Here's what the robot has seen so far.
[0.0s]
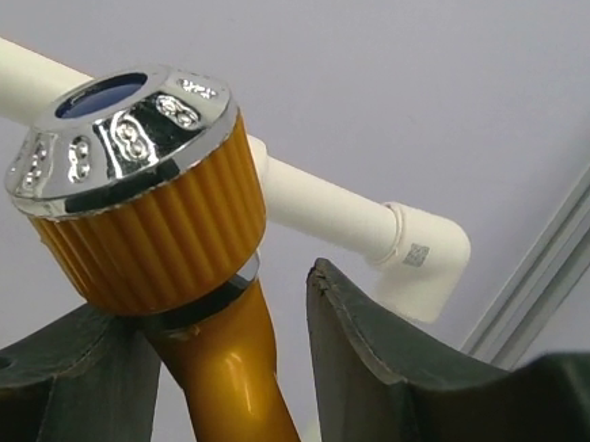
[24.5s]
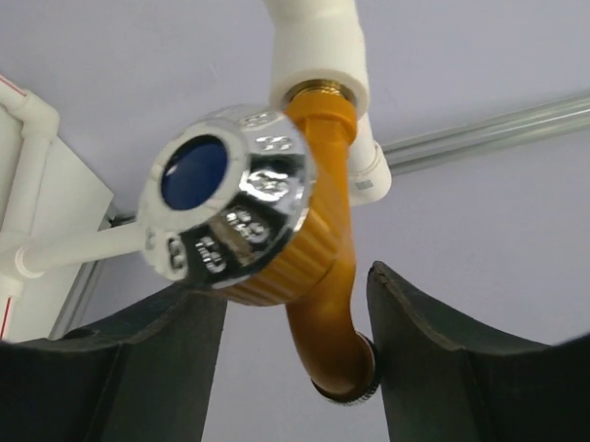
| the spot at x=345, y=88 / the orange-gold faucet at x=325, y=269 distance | 7.9 cm. |
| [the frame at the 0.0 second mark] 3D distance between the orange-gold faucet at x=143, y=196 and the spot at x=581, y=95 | 45.1 cm. |
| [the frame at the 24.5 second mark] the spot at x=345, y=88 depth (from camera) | 13.9 cm. |
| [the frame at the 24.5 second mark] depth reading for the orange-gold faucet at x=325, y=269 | 8.8 cm. |
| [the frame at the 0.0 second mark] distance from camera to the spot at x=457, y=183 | 45.9 cm. |
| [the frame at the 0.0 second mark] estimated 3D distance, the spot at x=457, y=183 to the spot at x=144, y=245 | 40.8 cm. |
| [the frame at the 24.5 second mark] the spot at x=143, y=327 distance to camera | 7.9 cm. |
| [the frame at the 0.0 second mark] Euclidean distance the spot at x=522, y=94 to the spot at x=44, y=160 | 42.9 cm. |
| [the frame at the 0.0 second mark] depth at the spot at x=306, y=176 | 21.9 cm. |
